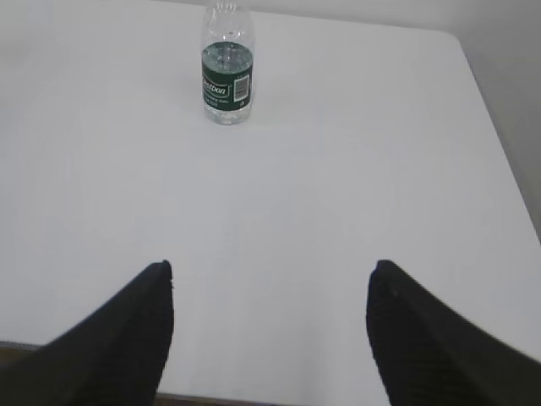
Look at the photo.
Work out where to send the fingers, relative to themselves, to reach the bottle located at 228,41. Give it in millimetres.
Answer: left by 34 mm, up by 33 mm and forward by 357 mm
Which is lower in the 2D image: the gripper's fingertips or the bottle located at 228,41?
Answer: the gripper's fingertips
